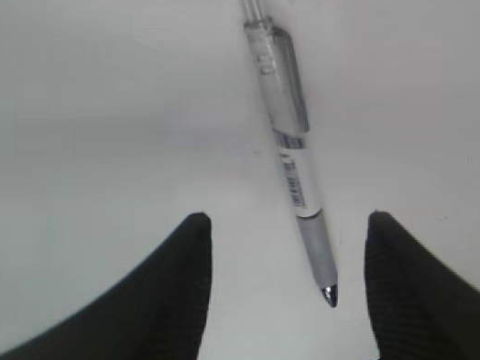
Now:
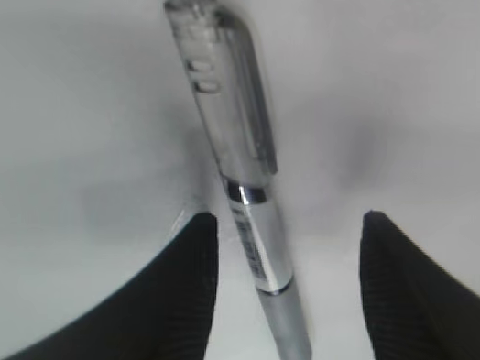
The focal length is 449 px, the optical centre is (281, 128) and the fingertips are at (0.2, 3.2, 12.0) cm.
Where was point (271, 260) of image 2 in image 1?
[308, 192]
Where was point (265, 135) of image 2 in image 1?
[301, 104]
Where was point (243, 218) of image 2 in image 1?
[288, 160]
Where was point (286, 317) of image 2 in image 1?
[318, 238]
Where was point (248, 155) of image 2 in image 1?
[291, 117]
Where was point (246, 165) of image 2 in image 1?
[290, 124]
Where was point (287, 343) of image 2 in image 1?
[319, 261]
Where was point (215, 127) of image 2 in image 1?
[271, 98]
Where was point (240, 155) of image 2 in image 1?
[286, 117]
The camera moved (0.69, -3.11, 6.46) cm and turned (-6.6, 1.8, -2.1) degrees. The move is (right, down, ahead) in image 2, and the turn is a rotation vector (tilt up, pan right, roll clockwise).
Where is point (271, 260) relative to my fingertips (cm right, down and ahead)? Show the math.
Match in image 1: (308, 192)
Lens distortion: small
Corrected for the turn = (308, 192) rotated by (6.6, -1.8, 2.1) degrees = (292, 140)
Parallax in y = 140 − 260 = -120 px
Pixels from centre = 140 − 128 = 12 px
Depth = (focal length × move down − pixels from centre × move ahead) / parallax = (449 × (-3.11) − 12 × 6.46) / (-120) = (-1396.39 − 77.52) / (-120) = -1473.91 / (-120) = 12.3 cm
Right of the camera = (x − centre x) × depth / focal length = (271 − 281) × 12.3 / 449 = -0.3 cm
Down from the camera = (y − centre y) × depth / focal length = (260 − 128) × 12.3 / 449 = 3.6 cm
From the fingertips = (right, down, depth) − fingertips = (-0.3, 3.6, 12.3) − (0.2, 3.2, 12.0) = (-0.5, 0.4, 0.3) cm
Between the fingers? yes
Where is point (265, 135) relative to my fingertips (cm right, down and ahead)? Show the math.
Match in image 1: (301, 104)
Lens distortion: small
Corrected for the turn = (301, 104) rotated by (6.6, -1.8, 2.1) degrees = (289, 52)
Parallax in y = 52 − 135 = -83 px
Pixels from centre = 52 − 128 = -76 px
Depth = (focal length × move down − pixels from centre × move ahead) / parallax = (449 × (-3.11) − (-76) × 6.46) / (-83) = (-1396.39 − (-490.96)) / (-83) = -905.43 / (-83) = 10.9 cm
Right of the camera = (x − centre x) × depth / focal length = (265 − 281) × 10.9 / 449 = -0.4 cm
Down from the camera = (y − centre y) × depth / focal length = (135 − 128) × 10.9 / 449 = 0.2 cm
From the fingertips = (right, down, depth) − fingertips = (-0.4, 0.2, 10.9) − (0.2, 3.2, 12.0) = (-0.6, -3.0, -1.1) cm
Between the fingers? no
